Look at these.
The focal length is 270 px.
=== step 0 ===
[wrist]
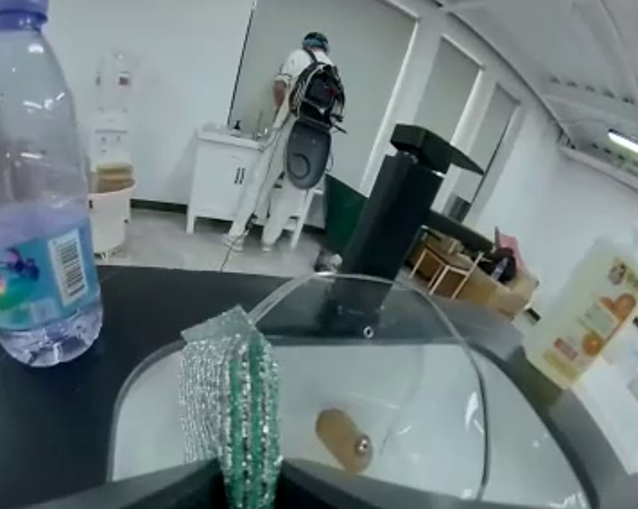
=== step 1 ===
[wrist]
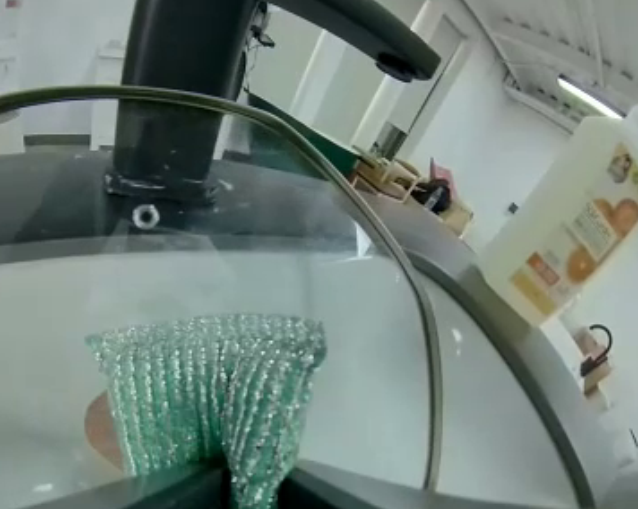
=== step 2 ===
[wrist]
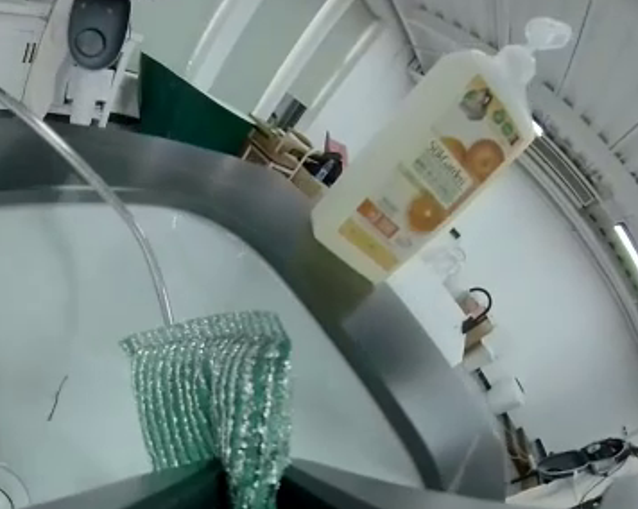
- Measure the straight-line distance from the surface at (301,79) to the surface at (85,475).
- Approximately 154.2 in
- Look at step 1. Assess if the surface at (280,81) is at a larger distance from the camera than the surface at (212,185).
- Yes
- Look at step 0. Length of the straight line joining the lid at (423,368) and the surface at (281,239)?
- Approximately 86.6 in
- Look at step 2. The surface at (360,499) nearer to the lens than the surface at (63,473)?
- Yes
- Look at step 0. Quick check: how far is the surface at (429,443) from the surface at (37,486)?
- Approximately 15.7 in
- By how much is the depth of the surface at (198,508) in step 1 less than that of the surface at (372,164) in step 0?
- 118.0 in
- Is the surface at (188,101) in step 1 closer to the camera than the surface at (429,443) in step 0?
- Yes
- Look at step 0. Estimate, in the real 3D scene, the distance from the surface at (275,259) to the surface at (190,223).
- Approximately 28.1 in
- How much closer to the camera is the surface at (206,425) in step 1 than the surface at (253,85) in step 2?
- 108.9 in
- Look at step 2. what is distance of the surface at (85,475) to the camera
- Approximately 3.7 in
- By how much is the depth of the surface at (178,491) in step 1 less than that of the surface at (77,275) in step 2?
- 3.0 in
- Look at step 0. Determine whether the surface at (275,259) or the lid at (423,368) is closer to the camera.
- The lid at (423,368)
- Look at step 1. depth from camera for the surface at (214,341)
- Approximately 3.5 in
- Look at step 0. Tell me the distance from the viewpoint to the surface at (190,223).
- Approximately 77.6 in
